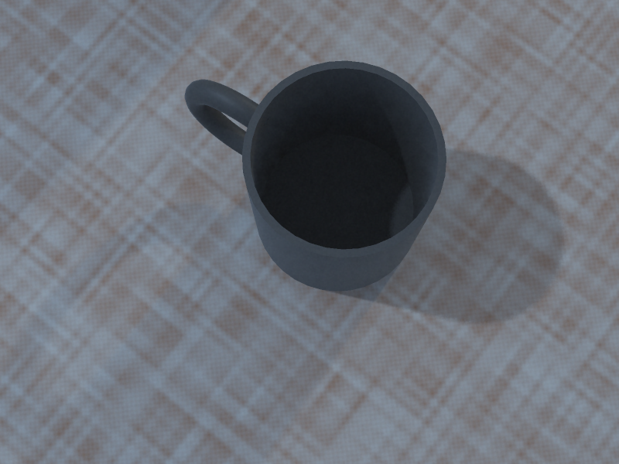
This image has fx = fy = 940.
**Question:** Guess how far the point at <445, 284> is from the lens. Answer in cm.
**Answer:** The picture puts the point at <445, 284> at a depth of 42.0 centimetres.

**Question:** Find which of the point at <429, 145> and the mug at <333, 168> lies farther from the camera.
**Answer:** Comparing the point at <429, 145> with the mug at <333, 168>, the object at greater depth is the mug at <333, 168>.

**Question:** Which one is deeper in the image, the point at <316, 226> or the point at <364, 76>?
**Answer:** Out of the point at <364, 76> and the point at <316, 226>, the one further from the camera is the point at <316, 226>.

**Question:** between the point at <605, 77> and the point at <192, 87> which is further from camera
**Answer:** Comparing how far the point at <605, 77> and the point at <192, 87> are from the camera, the farther is the point at <605, 77>.

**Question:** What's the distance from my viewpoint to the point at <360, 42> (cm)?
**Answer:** The point at <360, 42> is at a depth of 44.4 centimetres.

